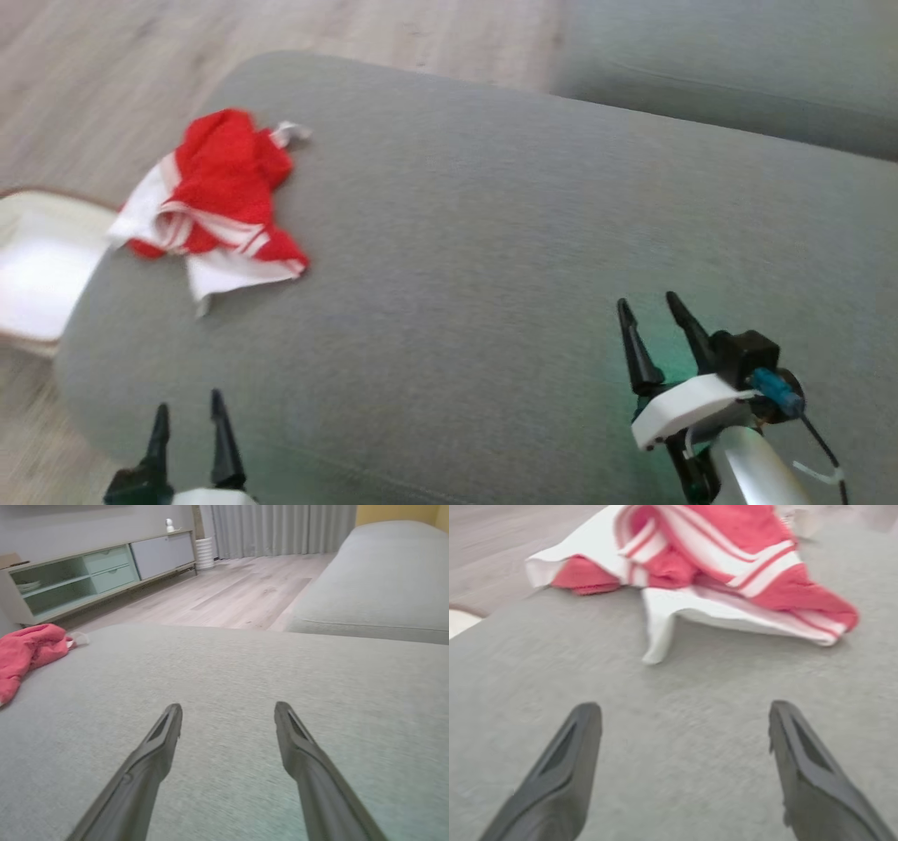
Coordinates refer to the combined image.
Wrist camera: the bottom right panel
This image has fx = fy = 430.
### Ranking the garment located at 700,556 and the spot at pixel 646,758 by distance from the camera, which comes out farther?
The garment located at 700,556 is further away.

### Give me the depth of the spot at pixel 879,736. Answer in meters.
That's 0.20 meters.

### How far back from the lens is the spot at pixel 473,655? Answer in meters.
0.26 meters or so.

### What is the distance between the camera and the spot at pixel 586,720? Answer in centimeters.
Around 10 centimeters.

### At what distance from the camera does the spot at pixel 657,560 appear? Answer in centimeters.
The spot at pixel 657,560 sits about 28 centimeters away.

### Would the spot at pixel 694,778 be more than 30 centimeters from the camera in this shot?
nope

